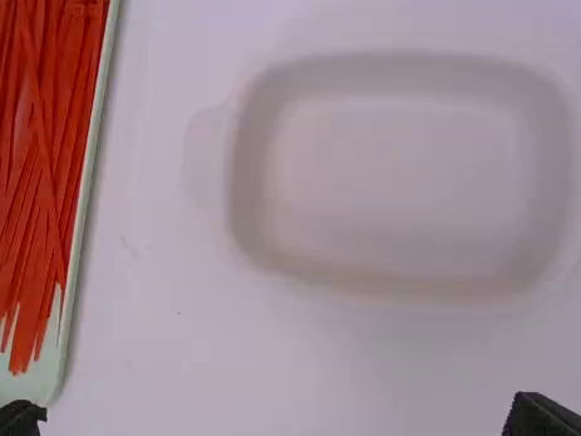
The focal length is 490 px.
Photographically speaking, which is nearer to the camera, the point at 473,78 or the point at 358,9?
the point at 473,78

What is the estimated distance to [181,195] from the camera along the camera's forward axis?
0.33 meters

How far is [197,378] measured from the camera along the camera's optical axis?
0.32 m

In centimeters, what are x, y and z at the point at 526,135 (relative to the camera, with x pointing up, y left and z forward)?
(4.7, -13.4, 28.5)

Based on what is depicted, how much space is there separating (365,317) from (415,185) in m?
0.09

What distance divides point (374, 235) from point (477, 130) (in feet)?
0.28

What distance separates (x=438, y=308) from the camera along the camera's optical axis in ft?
0.85

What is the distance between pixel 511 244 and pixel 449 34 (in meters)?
0.13

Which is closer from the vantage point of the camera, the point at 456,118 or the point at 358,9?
the point at 456,118

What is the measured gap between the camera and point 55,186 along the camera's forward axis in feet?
1.14

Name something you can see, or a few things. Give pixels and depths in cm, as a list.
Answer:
- tray (43, 365): 33.9 cm
- white dish (403, 168): 30.2 cm

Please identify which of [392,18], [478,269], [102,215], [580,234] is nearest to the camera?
[580,234]

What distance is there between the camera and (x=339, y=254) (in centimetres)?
30.4

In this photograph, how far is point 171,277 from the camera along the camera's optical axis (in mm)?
328

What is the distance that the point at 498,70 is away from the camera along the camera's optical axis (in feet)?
0.90

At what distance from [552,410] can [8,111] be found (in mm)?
392

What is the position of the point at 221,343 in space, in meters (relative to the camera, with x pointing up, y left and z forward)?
(-0.082, 0.045, 0.315)

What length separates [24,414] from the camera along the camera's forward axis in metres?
0.09
